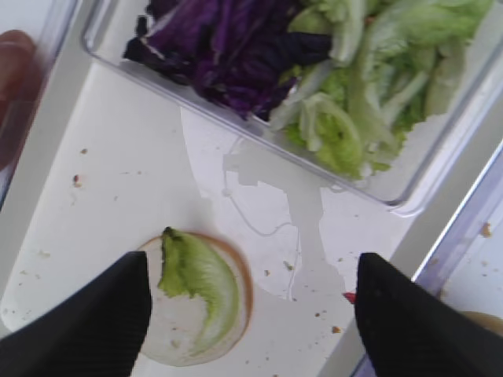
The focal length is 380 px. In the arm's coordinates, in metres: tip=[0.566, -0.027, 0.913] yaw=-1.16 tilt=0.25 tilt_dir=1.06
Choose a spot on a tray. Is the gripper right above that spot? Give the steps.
Tray: at (435, 143)
Going straight down, the gripper lands at: (283, 189)
Offset right in the picture: about 0.092 m
Offset up in the picture: about 0.032 m
Picture right, in the arm's axes = (cos(yaw), sin(yaw)) = (cos(-1.16), sin(-1.16)) = (0.399, -0.917)
Picture up, in the arm's axes = (-sin(yaw), cos(yaw)) = (0.917, 0.399)
Move = offset right * picture right + offset up * picture up = 0.092 * (0.399, -0.917) + 0.032 * (0.917, 0.399) = (0.066, -0.072) m
Target = tip + move = (0.566, -0.027) + (0.066, -0.072) = (0.632, -0.099) m
Length of the move = sqrt(0.066^2 + (-0.072)^2) = 0.098 m
Lined up (within 0.02 m)? 0.098 >= 0.02, so no
